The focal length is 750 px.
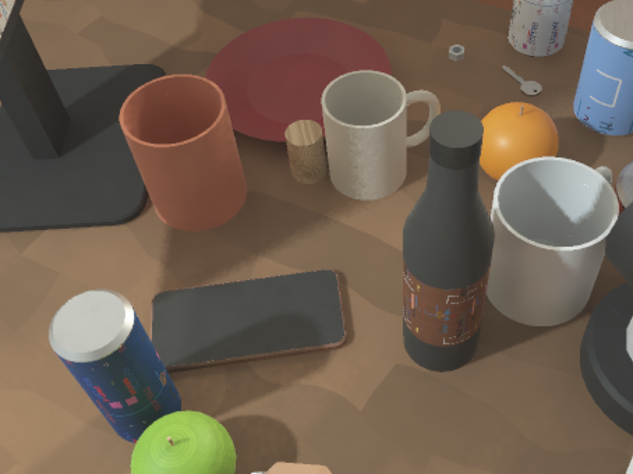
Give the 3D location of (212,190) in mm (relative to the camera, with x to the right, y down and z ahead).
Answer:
(-89, -40, 654)

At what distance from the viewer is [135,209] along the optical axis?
0.698m

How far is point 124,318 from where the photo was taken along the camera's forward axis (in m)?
0.474

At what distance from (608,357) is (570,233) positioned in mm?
123

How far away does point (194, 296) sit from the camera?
63.4 centimetres

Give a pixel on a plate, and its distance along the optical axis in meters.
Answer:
(289, 71), 0.807 meters

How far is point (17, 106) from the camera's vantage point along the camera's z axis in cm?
69.5

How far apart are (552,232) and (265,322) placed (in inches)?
10.02

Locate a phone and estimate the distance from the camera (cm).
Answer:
[248, 319], 61.4 cm

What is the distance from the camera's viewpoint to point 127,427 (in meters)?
0.538

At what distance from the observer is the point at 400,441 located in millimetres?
546

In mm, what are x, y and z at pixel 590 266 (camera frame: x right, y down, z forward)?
(201, 22, 539)

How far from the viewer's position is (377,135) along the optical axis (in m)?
0.629

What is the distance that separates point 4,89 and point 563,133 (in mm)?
517

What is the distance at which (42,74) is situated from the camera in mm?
722
